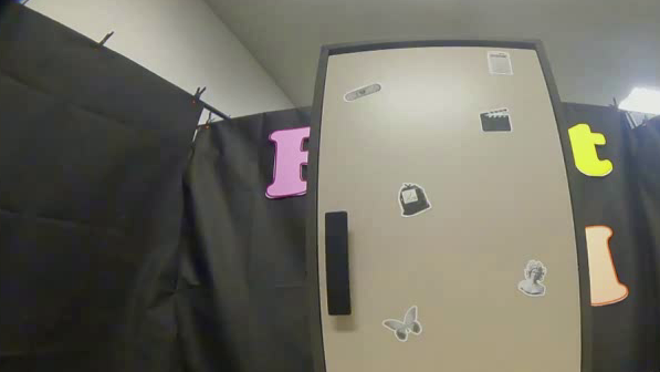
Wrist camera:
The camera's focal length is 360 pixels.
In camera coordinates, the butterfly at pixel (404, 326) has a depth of 15 in.
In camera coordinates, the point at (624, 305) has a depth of 35 in.
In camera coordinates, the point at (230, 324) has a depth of 43 in.
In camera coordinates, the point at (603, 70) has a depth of 78 in.
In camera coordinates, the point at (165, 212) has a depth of 51 in.
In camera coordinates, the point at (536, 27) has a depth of 73 in.
